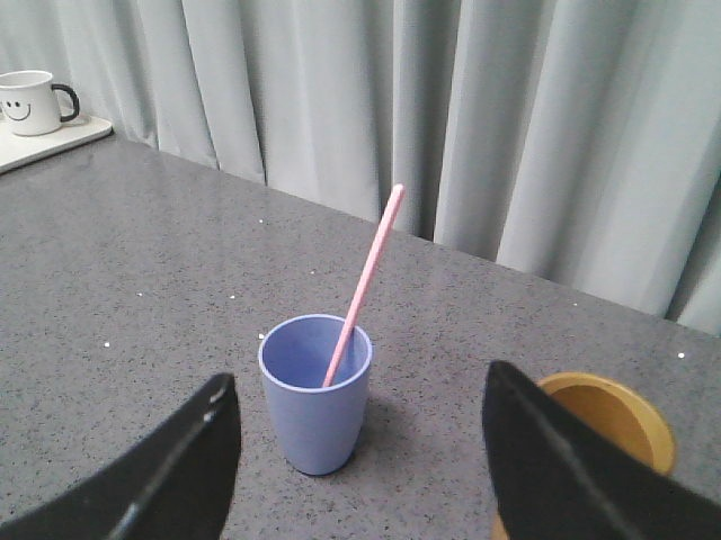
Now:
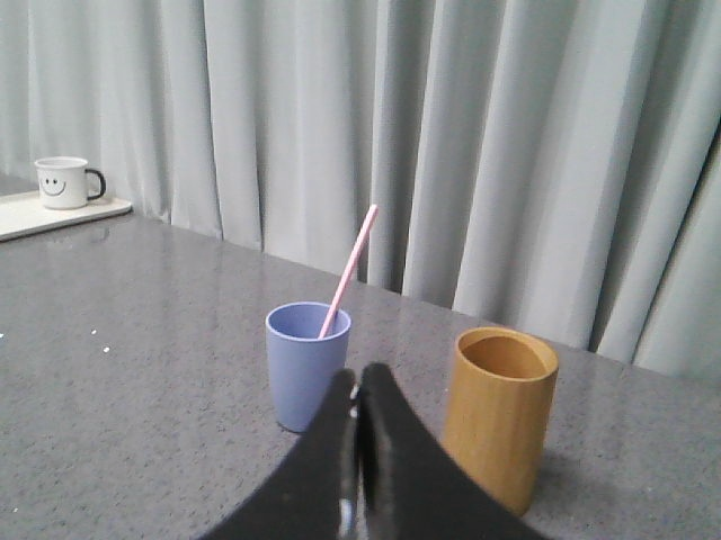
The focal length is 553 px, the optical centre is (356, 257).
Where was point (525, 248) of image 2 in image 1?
[593, 188]
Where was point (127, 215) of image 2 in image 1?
[108, 139]
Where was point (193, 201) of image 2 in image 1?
[179, 125]
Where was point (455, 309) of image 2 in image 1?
[500, 263]
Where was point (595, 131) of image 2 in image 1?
[711, 38]
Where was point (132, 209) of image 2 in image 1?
[113, 131]
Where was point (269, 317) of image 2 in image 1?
[264, 348]
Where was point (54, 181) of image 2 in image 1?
[17, 104]
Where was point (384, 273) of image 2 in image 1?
[412, 217]
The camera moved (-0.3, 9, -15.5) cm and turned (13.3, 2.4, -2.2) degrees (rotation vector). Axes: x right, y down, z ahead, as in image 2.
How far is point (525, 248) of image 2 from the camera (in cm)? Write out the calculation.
Match in image 1: (593, 188)
Lens distortion: small
Corrected for the turn = (593, 188) rotated by (-13.3, -2.4, 2.2) degrees = (566, 326)
Parallax in y = 326 - 248 = 78 px
Pixels from centre = 326 - 257 = 69 px
Depth = (focal length × move down - pixels from centre × move ahead) / parallax = (553 × 9 - 69 × (-15.5)) / 78 = (4977 - (-1069.5)) / 78 = 6046.5 / 78 = 77.5 cm
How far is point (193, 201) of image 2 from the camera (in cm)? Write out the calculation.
Match in image 1: (179, 125)
Lens distortion: small
Corrected for the turn = (179, 125) rotated by (-13.3, -2.4, 2.2) degrees = (161, 248)
Parallax in y = 248 - 201 = 47 px
Pixels from centre = 248 - 257 = -9 px
Depth = (focal length × move down - pixels from centre × move ahead) / parallax = (553 × 9 - (-9) × (-15.5)) / 47 = (4977 - 139.5) / 47 = 4837.5 / 47 = 102.9 cm
